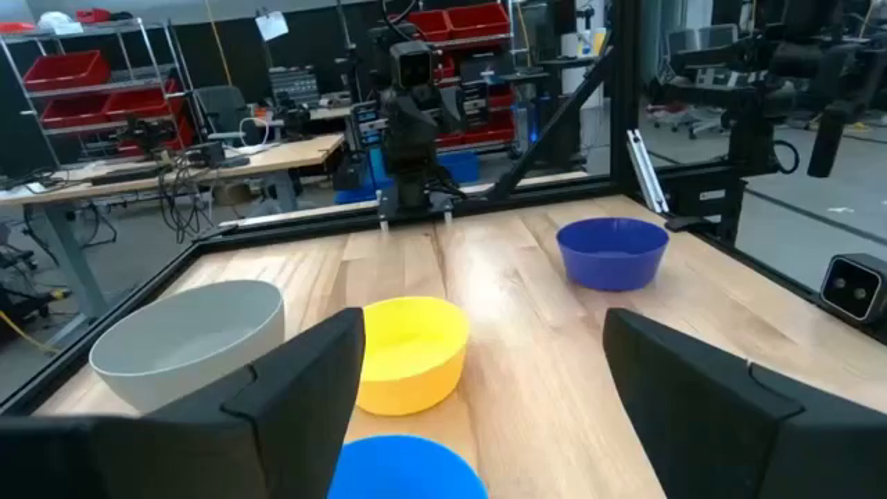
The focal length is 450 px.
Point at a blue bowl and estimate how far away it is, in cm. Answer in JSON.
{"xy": [629, 243], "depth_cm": 52.1}
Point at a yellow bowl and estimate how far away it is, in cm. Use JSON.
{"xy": [417, 326], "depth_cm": 41.4}
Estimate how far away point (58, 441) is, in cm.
3.4
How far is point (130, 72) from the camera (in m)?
3.22
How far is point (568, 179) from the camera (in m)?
0.82
